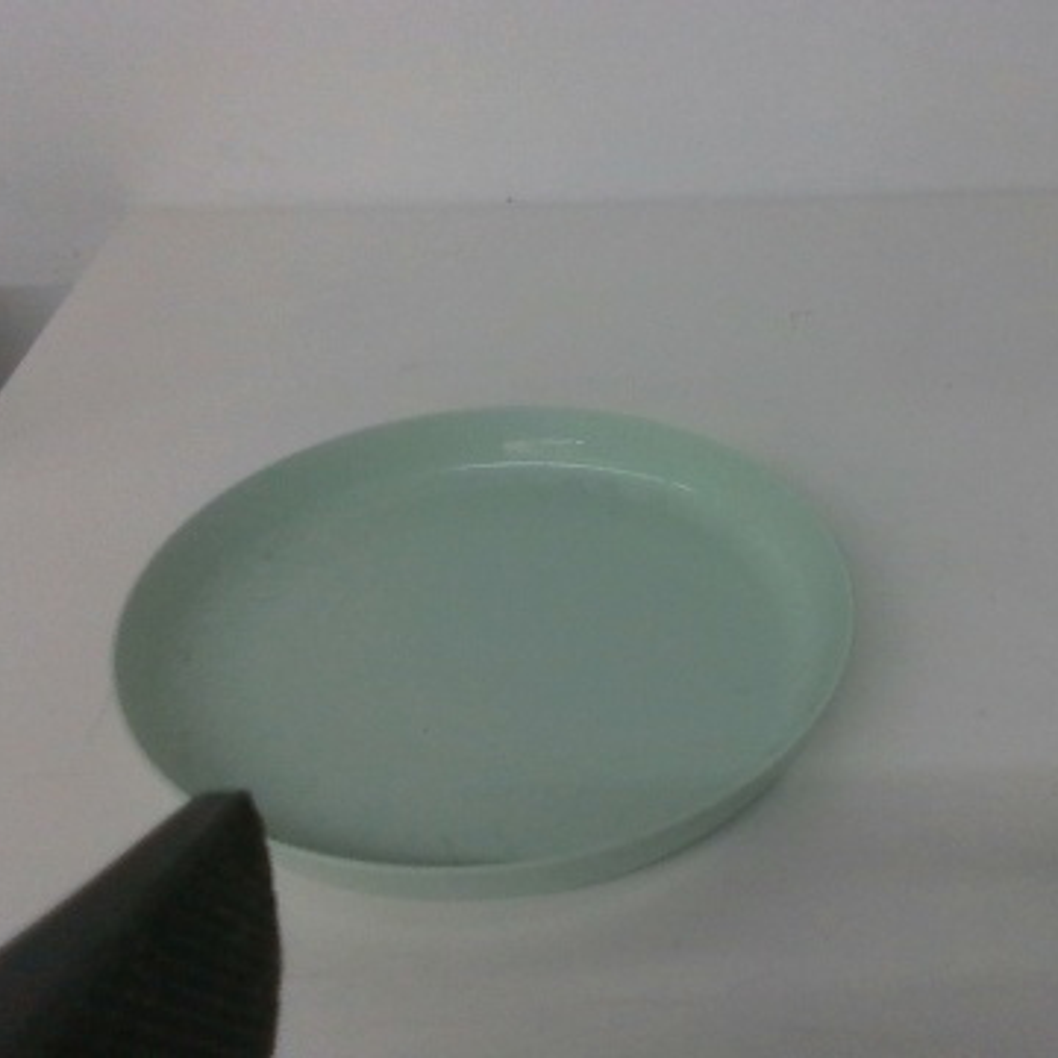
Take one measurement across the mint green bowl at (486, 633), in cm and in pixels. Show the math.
True size: about 17.5 cm
Edge pixels: (116, 652), (844, 652)
Size in pixels = 844 - 116 = 728 px
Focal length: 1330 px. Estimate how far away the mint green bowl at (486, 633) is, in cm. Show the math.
Distance = focal length * true size / size in pixels = 1330 * 17.5 / 728 = 32.0 cm
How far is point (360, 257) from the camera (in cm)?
56.3
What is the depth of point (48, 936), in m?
0.090
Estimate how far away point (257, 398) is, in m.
0.462
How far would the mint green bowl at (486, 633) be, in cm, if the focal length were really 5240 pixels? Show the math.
Distance = focal length * true size / size in pixels = 5240 * 17.5 / 728 = 126.0 cm
